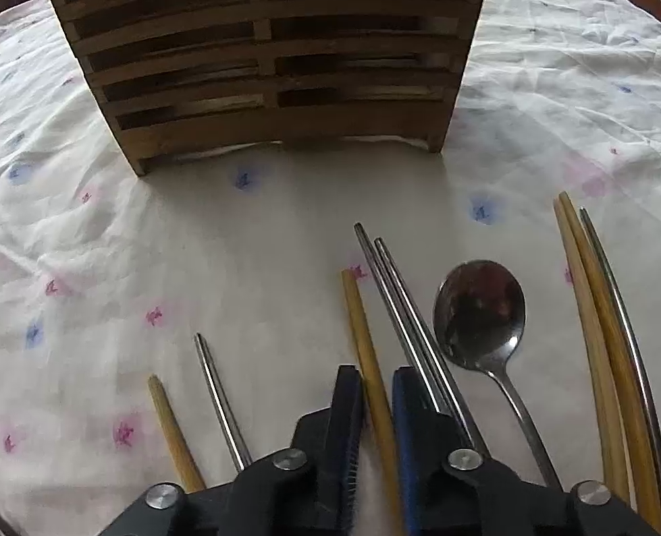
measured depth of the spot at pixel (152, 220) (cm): 16.2
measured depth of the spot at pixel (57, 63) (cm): 24.5
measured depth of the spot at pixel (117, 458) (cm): 11.7
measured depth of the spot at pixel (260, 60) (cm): 13.2
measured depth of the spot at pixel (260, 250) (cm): 15.3
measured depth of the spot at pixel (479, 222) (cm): 15.6
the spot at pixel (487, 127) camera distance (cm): 18.3
